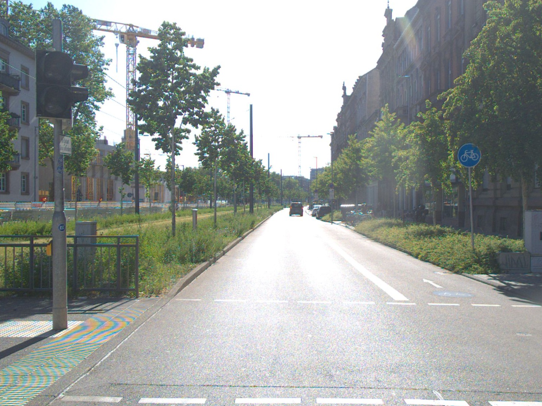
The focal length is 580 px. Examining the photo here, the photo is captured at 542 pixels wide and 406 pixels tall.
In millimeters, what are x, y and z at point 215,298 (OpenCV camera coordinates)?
(-915, 1500, 9684)

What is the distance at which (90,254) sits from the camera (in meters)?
11.5

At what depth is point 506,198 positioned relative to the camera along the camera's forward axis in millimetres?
28342

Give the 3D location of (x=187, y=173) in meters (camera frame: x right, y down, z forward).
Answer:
(-10.85, -3.67, 76.82)

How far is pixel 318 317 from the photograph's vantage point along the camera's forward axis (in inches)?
322

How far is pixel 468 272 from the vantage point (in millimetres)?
13820

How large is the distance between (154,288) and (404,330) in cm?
463

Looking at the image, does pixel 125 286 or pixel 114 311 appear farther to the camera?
pixel 125 286

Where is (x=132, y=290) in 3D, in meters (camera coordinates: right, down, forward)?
(-2.23, 1.35, 9.53)

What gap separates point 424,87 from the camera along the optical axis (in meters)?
46.4

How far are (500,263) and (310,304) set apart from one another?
280 inches

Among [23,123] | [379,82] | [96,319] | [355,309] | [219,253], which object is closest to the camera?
[96,319]

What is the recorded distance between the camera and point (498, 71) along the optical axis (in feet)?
55.2

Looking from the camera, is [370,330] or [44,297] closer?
[370,330]

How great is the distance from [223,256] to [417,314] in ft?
31.2

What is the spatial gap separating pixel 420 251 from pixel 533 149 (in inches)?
212

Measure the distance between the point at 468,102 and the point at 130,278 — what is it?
10830 mm

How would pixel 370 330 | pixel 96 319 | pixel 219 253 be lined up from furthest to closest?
pixel 219 253, pixel 96 319, pixel 370 330

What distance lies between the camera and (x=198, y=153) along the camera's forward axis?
2657 centimetres

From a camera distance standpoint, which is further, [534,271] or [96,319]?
[534,271]

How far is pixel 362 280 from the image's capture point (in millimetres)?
12340

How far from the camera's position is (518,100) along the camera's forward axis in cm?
1538

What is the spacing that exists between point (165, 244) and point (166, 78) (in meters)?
4.45
